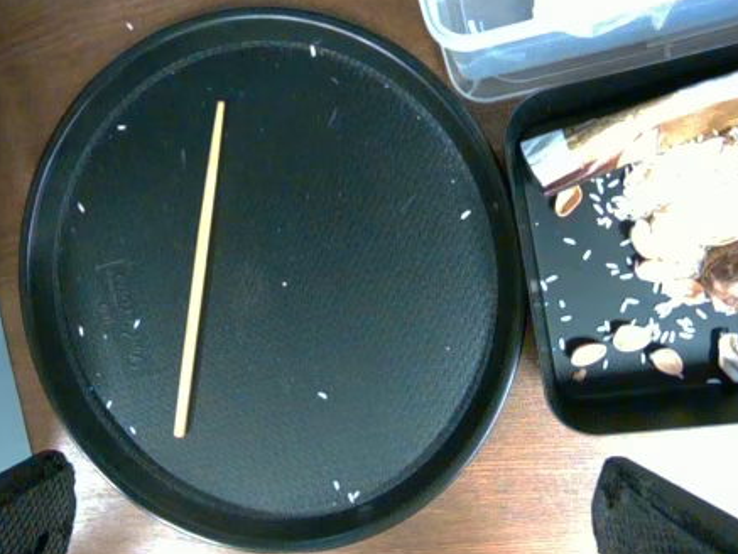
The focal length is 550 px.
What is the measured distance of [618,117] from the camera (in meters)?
0.30

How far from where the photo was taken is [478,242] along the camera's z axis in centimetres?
34.1

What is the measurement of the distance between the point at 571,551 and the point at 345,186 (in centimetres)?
27.1

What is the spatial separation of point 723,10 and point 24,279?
471 mm

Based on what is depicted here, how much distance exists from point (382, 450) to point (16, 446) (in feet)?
0.99

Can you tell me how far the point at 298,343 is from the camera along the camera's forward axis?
0.37 meters

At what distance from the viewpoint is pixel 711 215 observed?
30.6 cm

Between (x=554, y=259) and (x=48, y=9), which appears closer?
(x=554, y=259)

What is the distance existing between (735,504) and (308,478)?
0.26m

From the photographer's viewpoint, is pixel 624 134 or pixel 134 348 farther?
pixel 134 348

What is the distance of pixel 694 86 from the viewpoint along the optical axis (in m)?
0.28

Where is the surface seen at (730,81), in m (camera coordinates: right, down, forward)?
(0.177, -0.096, 0.280)

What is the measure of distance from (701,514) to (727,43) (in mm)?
294

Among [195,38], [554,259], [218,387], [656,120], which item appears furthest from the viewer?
[218,387]

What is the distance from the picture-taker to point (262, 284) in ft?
1.23

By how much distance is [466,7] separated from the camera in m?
0.33

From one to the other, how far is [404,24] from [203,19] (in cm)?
13.1

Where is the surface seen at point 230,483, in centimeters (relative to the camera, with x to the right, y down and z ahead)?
(-10.1, 15.1, 39.2)

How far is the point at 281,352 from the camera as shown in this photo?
0.38 m

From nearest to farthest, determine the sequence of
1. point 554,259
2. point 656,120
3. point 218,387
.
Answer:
point 656,120 → point 554,259 → point 218,387

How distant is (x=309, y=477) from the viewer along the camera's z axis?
0.38m

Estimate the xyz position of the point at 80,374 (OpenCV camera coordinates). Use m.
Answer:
(-0.226, 0.076, 0.413)

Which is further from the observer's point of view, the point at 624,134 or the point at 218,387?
the point at 218,387
